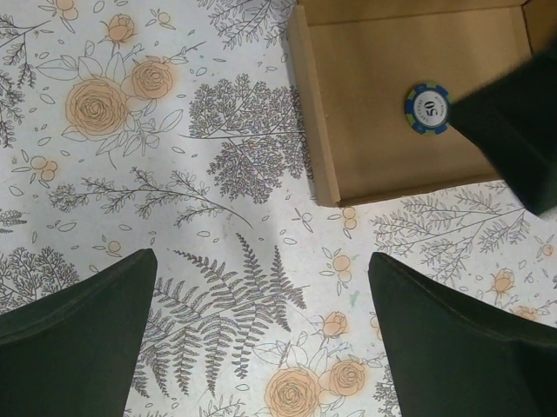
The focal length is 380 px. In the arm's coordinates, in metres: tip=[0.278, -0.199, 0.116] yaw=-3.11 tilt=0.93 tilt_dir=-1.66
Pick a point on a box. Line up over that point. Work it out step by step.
Box: at (374, 47)
Where the gripper would land: (239, 247)
Error right in the image ≈ 0.098 m
Error up in the image ≈ 0.149 m
Image right, in the arm's axes = (cos(yaw), sin(yaw)) = (cos(-3.11), sin(-3.11)) = (-1.000, -0.032)
Image up, in the arm's axes = (-sin(yaw), cos(yaw)) = (0.032, -1.000)
Move = error right * image right + error up * image up = 0.098 * (-1.000, -0.032) + 0.149 * (0.032, -1.000) = (-0.093, -0.152) m
Target = tip + move = (0.278, -0.199) + (-0.093, -0.152) = (0.185, -0.351) m
Distance to move = sqrt((-0.093)^2 + (-0.152)^2) = 0.178 m
Lined up before moving (within 0.02 m)? 0.178 >= 0.02, so no
